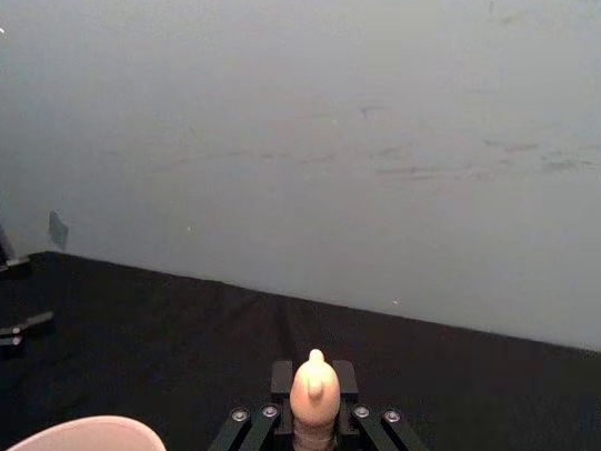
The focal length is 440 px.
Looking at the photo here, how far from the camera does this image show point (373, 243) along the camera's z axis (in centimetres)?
46.1

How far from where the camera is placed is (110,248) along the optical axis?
71.0cm

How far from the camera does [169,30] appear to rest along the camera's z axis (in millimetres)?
489

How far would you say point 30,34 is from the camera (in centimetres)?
60.8

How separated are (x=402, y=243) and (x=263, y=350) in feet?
0.580

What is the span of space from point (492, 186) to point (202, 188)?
339 mm

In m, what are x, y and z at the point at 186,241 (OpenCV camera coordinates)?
(-0.160, 0.023, 0.608)

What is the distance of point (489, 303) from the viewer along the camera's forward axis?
1.383ft

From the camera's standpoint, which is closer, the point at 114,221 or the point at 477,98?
the point at 477,98

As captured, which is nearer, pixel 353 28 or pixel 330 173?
pixel 353 28

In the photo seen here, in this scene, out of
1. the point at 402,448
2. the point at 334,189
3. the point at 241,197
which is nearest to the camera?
the point at 402,448

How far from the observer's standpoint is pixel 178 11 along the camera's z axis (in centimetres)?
47.3

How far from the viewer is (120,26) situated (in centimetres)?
52.1

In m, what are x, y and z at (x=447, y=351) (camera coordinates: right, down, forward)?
(0.135, 0.116, 0.401)

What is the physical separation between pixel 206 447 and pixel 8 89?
2.148ft

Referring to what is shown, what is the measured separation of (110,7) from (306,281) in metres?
0.402

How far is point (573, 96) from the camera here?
0.328 m

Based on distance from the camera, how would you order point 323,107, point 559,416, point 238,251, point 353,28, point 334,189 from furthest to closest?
point 238,251 > point 334,189 > point 323,107 > point 353,28 > point 559,416

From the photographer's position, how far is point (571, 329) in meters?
0.391

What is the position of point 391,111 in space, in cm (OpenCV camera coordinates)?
(8.3, -10.3, 40.1)

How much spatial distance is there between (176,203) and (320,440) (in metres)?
0.493

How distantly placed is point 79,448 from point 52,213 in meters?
0.589

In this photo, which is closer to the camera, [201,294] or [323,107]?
[323,107]
